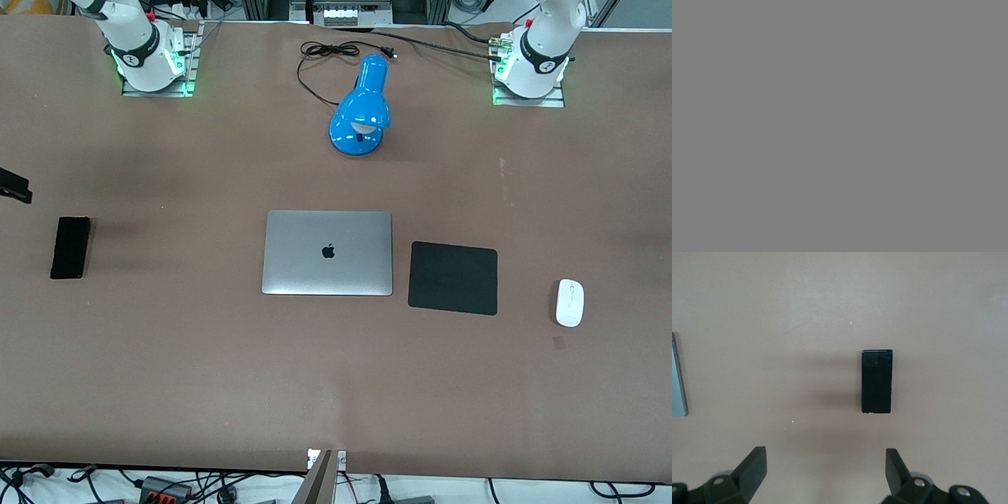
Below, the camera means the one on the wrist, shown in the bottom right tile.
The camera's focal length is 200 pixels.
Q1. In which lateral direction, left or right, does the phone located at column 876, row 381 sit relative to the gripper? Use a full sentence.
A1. To bring the tool in line with the phone located at column 876, row 381, nudge it right.

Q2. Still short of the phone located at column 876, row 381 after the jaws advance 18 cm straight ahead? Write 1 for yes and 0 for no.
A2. 1

